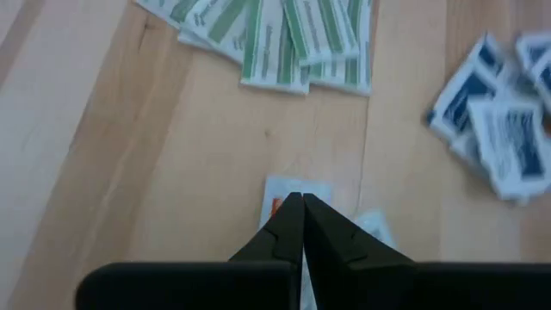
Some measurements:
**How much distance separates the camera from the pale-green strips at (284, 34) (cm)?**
14.7 centimetres

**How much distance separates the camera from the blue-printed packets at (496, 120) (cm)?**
14.7 centimetres

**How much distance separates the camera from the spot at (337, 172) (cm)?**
13.7 centimetres

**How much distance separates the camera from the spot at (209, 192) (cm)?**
12.7 centimetres

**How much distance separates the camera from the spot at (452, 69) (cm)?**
16.2 centimetres

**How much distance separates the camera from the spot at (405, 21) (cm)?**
16.6 centimetres

